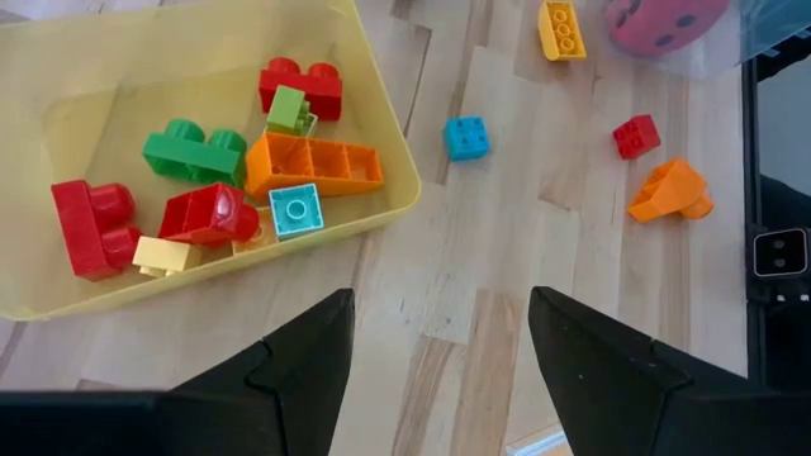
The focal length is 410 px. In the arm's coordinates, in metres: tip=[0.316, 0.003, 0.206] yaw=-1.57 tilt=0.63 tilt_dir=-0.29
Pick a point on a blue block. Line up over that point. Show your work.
Blue block: pixel (294, 202)
Spot straight below the gripper: (365, 325)
Offset right in the picture ≈ -0.056 m
Offset up in the picture ≈ 0.083 m
Picture right, in the arm's axes = (cos(yaw), sin(yaw)) = (cos(-1.57), sin(-1.57)) = (0.001, -1.000)
Picture up, in the arm's axes = (-sin(yaw), cos(yaw)) = (1.000, 0.001)
Move = offset right × picture right + offset up × picture up = -0.056 × (0.001, -1.000) + 0.083 × (1.000, 0.001) = (0.083, 0.056) m
Goal = tip + move = (0.316, 0.003) + (0.083, 0.056) = (0.399, 0.059) m
Distance to move = √(0.083² + 0.056²) = 0.100 m
Already lined up (within 0.02 m)? 0.100 ≥ 0.02, so no
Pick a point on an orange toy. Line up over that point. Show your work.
Orange toy: pixel (674, 190)
Spot straight below the gripper: (365, 325)
Offset right in the picture ≈ 0.279 m
Offset up in the picture ≈ 0.120 m
Picture right, in the arm's axes = (cos(yaw), sin(yaw)) = (cos(-1.57), sin(-1.57)) = (0.001, -1.000)
Picture up, in the arm's axes = (-sin(yaw), cos(yaw)) = (1.000, 0.001)
Move = offset right × picture right + offset up × picture up = 0.279 × (0.001, -1.000) + 0.120 × (1.000, 0.001) = (0.120, -0.279) m
Goal = tip + move = (0.316, 0.003) + (0.120, -0.279) = (0.436, -0.276) m
Distance to move = √(0.120² + (-0.279)²) = 0.304 m
Already lined up (within 0.02 m)? 0.304 ≥ 0.02, so no
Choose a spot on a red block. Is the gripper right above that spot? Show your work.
Red block: pixel (94, 208)
Spot straight below the gripper: (365, 325)
Offset right in the picture ≈ -0.189 m
Offset up in the picture ≈ 0.076 m
Picture right, in the arm's axes = (cos(yaw), sin(yaw)) = (cos(-1.57), sin(-1.57)) = (0.001, -1.000)
Picture up, in the arm's axes = (-sin(yaw), cos(yaw)) = (1.000, 0.001)
Move = offset right × picture right + offset up × picture up = -0.189 × (0.001, -1.000) + 0.076 × (1.000, 0.001) = (0.076, 0.189) m
Goal = tip + move = (0.316, 0.003) + (0.076, 0.189) = (0.392, 0.192) m
Distance to move = √(0.076² + 0.189²) = 0.204 m
Lined up (within 0.02 m)? 0.204 ≥ 0.02, so no
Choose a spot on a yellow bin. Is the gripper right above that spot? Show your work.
Yellow bin: pixel (110, 74)
Spot straight below the gripper: (365, 325)
Offset right in the picture ≈ -0.207 m
Offset up in the picture ≈ 0.192 m
Picture right, in the arm's axes = (cos(yaw), sin(yaw)) = (cos(-1.57), sin(-1.57)) = (0.001, -1.000)
Picture up, in the arm's axes = (-sin(yaw), cos(yaw)) = (1.000, 0.001)
Move = offset right × picture right + offset up × picture up = -0.207 × (0.001, -1.000) + 0.192 × (1.000, 0.001) = (0.192, 0.207) m
Goal = tip + move = (0.316, 0.003) + (0.192, 0.207) = (0.508, 0.210) m
Distance to move = √(0.192² + 0.207²) = 0.282 m
Lined up (within 0.02 m)? 0.282 ≥ 0.02, so no
